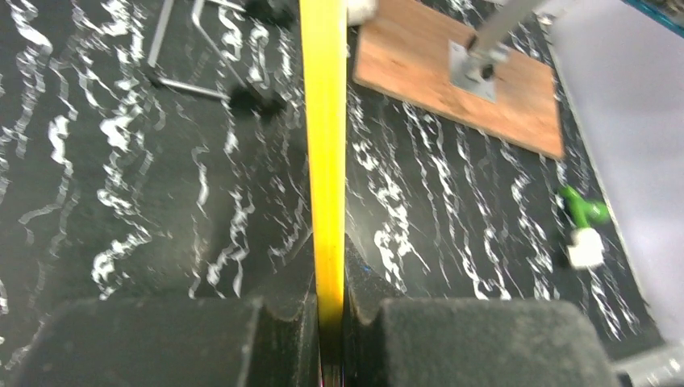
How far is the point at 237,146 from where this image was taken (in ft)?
1.433

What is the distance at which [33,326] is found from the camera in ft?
1.029

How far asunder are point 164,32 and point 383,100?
0.319 m

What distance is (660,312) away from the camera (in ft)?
2.156

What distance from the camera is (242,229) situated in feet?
1.339

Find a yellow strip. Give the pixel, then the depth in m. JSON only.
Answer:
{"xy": [325, 121], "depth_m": 0.060}

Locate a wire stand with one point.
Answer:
(202, 89)

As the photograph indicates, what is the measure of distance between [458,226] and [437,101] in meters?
0.209

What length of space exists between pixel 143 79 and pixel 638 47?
885mm

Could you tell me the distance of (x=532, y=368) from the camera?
0.030 metres

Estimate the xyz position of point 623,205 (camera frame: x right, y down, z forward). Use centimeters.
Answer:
(58.6, 1.7, 70.0)

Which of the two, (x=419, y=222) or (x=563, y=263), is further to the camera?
(x=563, y=263)

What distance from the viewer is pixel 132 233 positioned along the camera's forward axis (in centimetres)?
36.4

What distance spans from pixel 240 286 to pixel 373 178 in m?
0.232

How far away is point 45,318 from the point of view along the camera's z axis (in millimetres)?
317

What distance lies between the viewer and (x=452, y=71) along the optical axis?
24.05 inches

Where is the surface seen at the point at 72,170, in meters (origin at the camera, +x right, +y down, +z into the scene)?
(-0.275, -0.028, 0.360)

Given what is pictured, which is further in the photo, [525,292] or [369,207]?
[525,292]

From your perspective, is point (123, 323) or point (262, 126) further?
point (262, 126)
